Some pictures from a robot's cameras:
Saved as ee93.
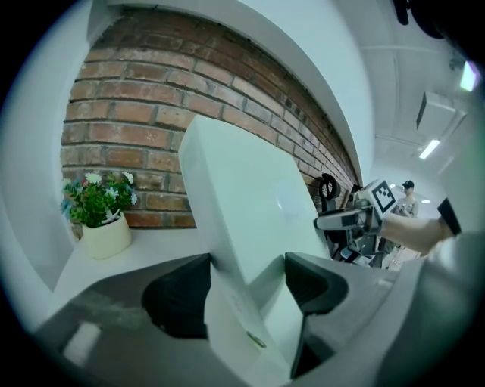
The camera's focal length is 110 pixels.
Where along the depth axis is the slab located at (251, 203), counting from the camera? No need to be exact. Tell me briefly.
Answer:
Its depth is about 9 centimeters.
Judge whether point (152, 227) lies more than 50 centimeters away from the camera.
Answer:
no
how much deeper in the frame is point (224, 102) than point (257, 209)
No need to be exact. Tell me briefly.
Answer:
19 centimeters.
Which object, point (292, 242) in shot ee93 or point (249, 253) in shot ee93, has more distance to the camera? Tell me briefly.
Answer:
My answer is point (292, 242) in shot ee93.
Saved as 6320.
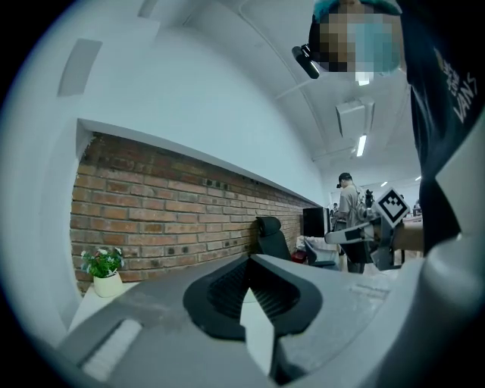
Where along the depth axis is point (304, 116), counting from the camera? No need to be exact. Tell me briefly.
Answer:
Somewhere near 196 centimeters.
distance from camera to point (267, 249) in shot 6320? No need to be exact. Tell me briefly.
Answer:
Depth: 76 centimeters.
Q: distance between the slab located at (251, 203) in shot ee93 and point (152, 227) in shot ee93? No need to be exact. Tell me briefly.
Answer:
Just about 37 centimeters.
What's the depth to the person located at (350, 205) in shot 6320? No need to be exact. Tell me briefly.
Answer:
Maybe 118 centimeters.
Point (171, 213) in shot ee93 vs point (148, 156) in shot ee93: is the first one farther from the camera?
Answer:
yes
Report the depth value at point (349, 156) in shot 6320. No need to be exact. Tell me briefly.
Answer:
It's roughly 303 centimeters from the lens.
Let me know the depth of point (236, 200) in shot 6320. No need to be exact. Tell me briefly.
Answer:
89 centimeters from the camera.
